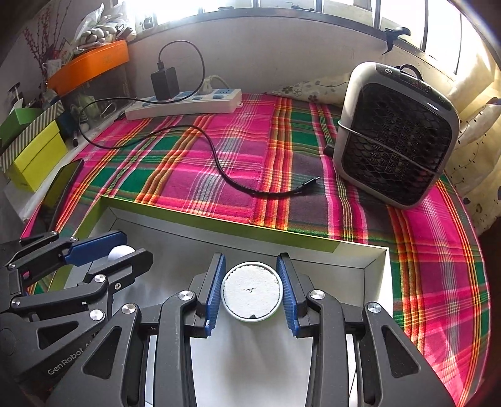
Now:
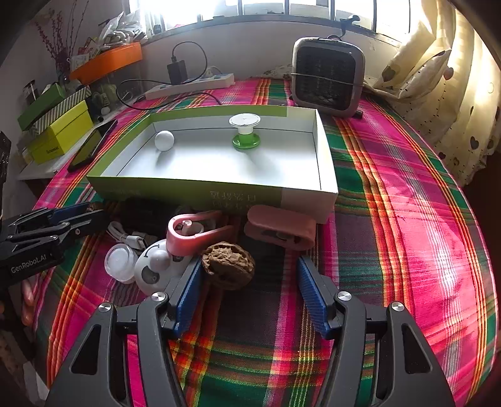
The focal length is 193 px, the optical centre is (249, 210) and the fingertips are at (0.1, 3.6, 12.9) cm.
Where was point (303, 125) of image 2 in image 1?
[355, 261]
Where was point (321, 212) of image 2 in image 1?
out of view
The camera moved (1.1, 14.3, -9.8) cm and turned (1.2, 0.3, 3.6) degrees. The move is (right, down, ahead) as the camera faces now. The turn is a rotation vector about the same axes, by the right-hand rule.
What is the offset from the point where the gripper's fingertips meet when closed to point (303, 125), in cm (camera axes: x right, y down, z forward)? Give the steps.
Match in image 1: (355, 261)
Lens distortion: too large to triangulate
Depth ≈ 22.0 cm
Right of the camera ≈ 6.8 cm
Down from the camera ≈ -10.7 cm
Offset = (right, down, depth) − fingertips = (6.8, -10.7, 22.0) − (0.1, 3.6, 12.9) = (6.7, -14.3, 9.1) cm
Is that point where the fingertips would close? no
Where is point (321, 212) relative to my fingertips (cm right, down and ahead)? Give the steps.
Match in image 1: out of view, so can't triangulate
Depth ≈ 12.8 cm
Right of the camera ≈ 5.0 cm
Down from the camera ≈ 0.2 cm
Offset = (right, down, depth) − fingertips = (5.0, 0.2, 12.8) − (0.1, 3.6, 12.9) = (4.9, -3.4, -0.1) cm
Is that point where the fingertips would close? no
